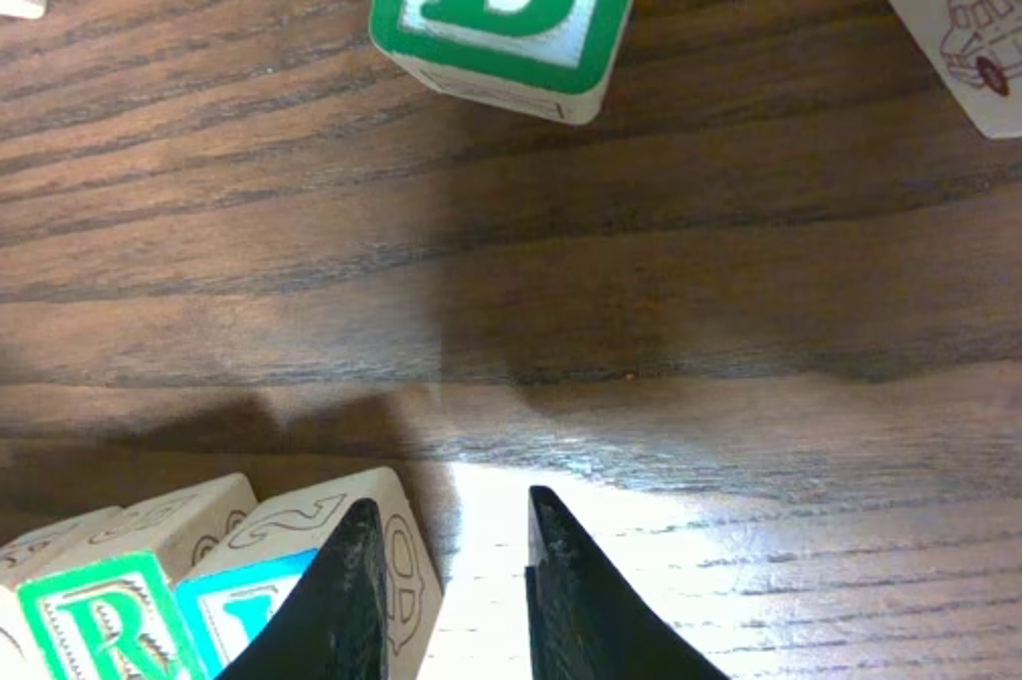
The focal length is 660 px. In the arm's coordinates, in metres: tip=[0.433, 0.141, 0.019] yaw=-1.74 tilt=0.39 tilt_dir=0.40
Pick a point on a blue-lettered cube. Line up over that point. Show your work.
Blue-lettered cube: at (231, 591)
Where the gripper would land: (466, 487)
Error right in the picture ≈ -0.031 m
Error up in the picture ≈ -0.008 m
Picture right, in the arm's axes = (cos(yaw), sin(yaw)) = (cos(-1.74), sin(-1.74)) = (-0.168, -0.986)
Picture up, in the arm's axes = (-sin(yaw), cos(yaw)) = (0.986, -0.168)
Move = error right * picture right + error up * picture up = -0.031 * (-0.168, -0.986) + (-0.008) * (0.986, -0.168) = (-0.003, 0.032) m
New position = tip + move = (0.433, 0.141) + (-0.003, 0.032) = (0.430, 0.173) m
Length of the move = sqrt((-0.003)^2 + 0.032^2) = 0.032 m
Lined up to begin with (within 0.02 m)? 0.032 >= 0.02, so no
